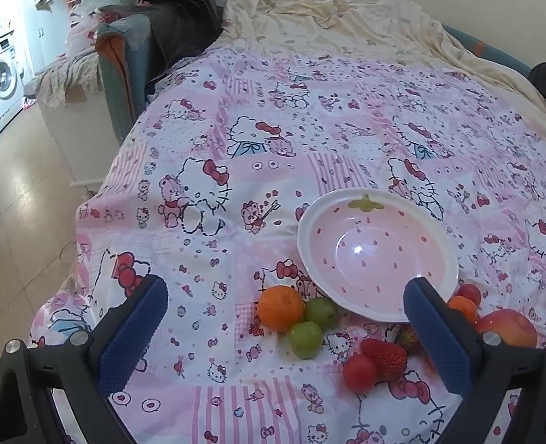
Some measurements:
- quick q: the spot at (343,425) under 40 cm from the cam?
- Yes
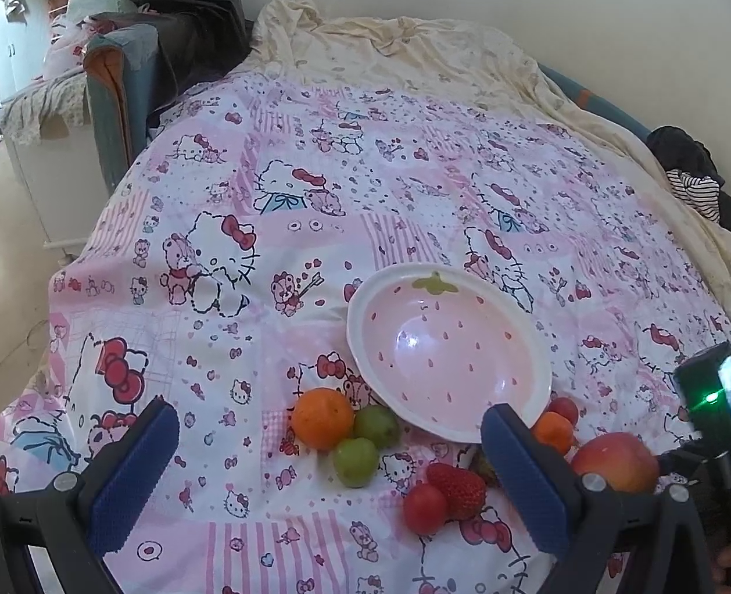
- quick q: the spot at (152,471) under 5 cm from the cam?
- No
